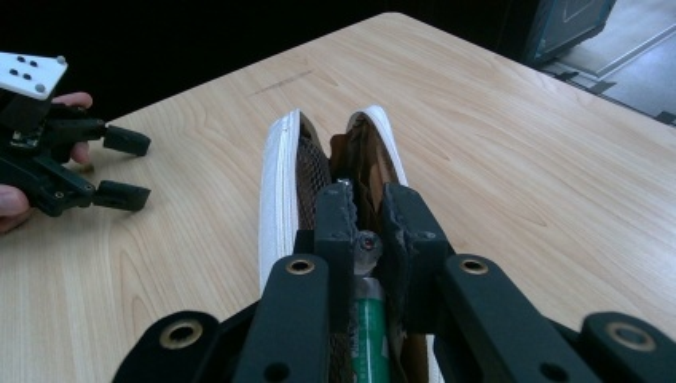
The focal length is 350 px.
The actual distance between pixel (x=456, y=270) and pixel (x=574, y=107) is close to 37.3 cm.
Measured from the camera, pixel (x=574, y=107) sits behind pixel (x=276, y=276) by 28.5 cm.
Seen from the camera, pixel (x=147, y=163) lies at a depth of 35.9 cm.
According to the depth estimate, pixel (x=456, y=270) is 7.1 cm from the camera.
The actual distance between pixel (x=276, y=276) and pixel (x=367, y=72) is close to 40.5 cm.
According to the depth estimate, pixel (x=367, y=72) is 43.5 cm from the camera.
